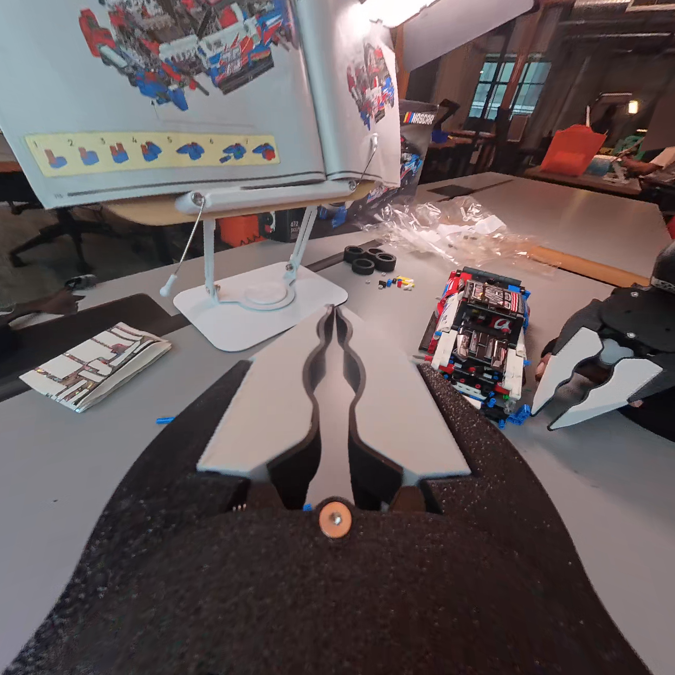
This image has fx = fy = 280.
which is nearer, the spot at pixel (664, 186) or the spot at pixel (470, 149)
Reply in plain English.

The spot at pixel (664, 186) is closer.

At what distance from the camera does the spot at pixel (189, 461) appear? Reply in plain English.

Roughly 65mm.

Can you tell how far the spot at pixel (666, 218) is from the camera? Reply in plain English.

Approximately 1342mm.

Depth to the spot at pixel (181, 424), please. Reply in plain English.

Estimated at 74mm.

Find the distance between the spot at pixel (192, 43) and the camera. Reply in plain English.

It's 236mm away.

How far do you reckon the spot at pixel (189, 461) is from the spot at pixel (192, 43)? Reply in plain English.

roughly 335mm

